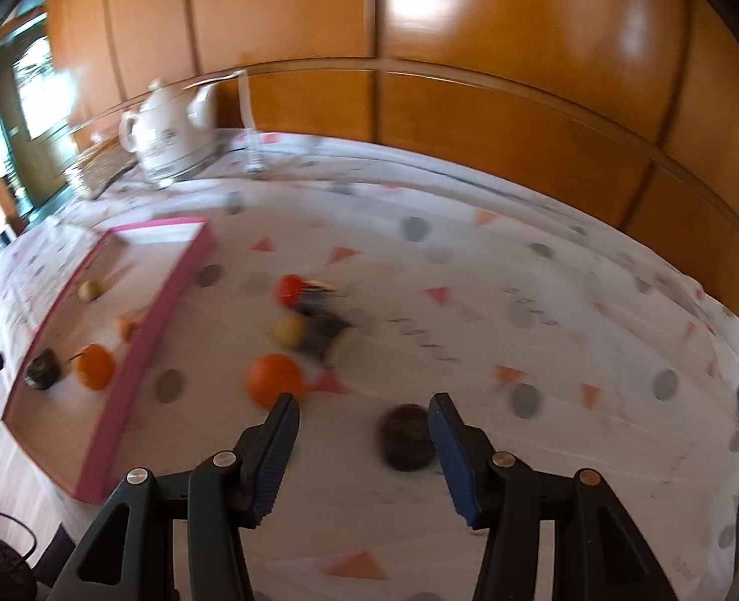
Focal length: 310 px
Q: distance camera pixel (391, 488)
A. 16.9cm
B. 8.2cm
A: A
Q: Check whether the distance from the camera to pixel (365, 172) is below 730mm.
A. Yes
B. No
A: A
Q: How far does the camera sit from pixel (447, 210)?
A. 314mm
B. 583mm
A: A
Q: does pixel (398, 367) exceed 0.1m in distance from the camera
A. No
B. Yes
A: B
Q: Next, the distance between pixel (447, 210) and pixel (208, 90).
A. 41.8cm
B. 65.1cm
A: A
